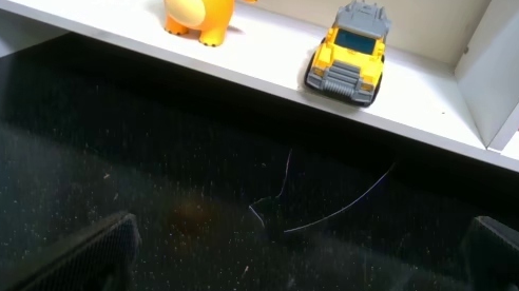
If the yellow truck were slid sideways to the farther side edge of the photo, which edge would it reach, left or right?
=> left
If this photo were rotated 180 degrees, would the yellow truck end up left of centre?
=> yes
